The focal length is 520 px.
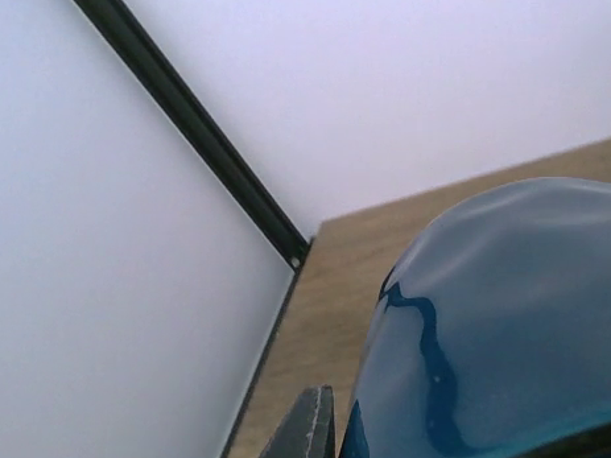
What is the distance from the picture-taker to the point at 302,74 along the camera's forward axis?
560 millimetres

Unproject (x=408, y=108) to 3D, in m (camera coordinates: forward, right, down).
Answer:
(0.550, 0.112, -0.129)

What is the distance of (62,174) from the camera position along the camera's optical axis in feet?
1.614

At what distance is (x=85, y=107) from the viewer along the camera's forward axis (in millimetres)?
528

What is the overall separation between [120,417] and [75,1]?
412 mm

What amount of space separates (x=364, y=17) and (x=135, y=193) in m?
0.292

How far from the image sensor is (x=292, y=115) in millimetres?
600

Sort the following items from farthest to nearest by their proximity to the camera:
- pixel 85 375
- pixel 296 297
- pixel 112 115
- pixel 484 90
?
pixel 296 297, pixel 112 115, pixel 484 90, pixel 85 375

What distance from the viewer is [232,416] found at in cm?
58.8

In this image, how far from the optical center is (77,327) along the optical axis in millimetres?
469

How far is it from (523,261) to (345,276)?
51.5 centimetres

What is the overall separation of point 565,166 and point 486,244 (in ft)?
1.628

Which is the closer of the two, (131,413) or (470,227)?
(470,227)

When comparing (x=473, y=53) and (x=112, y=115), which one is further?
(x=112, y=115)

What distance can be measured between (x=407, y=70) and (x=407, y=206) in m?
0.166

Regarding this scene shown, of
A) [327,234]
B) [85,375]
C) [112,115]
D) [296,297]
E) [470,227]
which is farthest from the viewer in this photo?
[327,234]

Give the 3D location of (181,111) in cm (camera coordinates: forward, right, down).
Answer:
(60.8, -14.1, -13.5)

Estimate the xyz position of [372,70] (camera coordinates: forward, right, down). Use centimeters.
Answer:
(53.2, 7.0, -16.4)

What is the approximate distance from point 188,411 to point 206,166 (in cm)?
28.4

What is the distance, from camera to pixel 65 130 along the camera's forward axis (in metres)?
0.505

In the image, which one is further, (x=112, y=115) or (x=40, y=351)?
(x=112, y=115)

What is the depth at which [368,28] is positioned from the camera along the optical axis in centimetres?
50.2

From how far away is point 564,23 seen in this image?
0.443 metres
